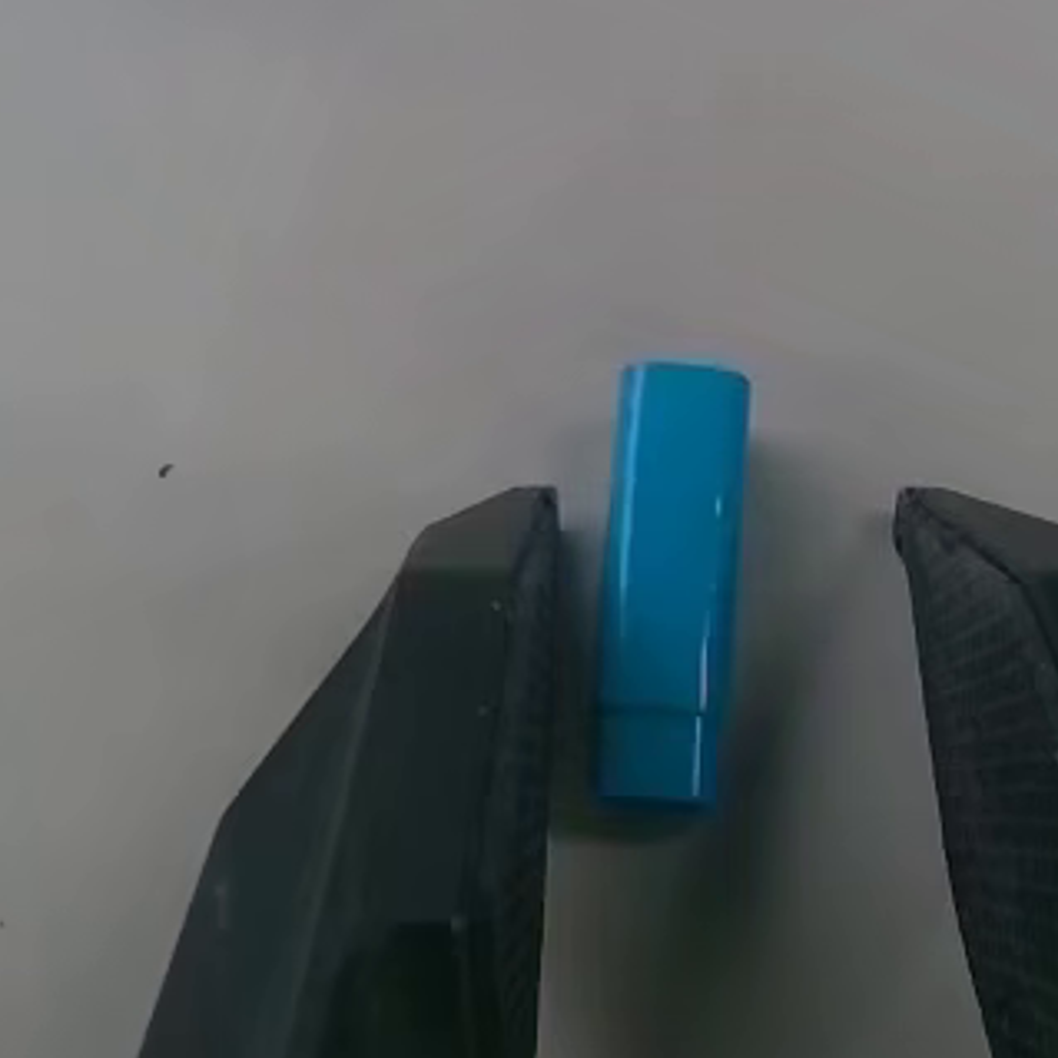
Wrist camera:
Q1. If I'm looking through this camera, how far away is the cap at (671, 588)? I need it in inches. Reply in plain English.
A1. Looking through the camera, the cap at (671, 588) is about 3.6 in away.

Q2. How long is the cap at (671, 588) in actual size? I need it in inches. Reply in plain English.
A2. Measured along its longest side, the cap at (671, 588) is about 1.2 in.

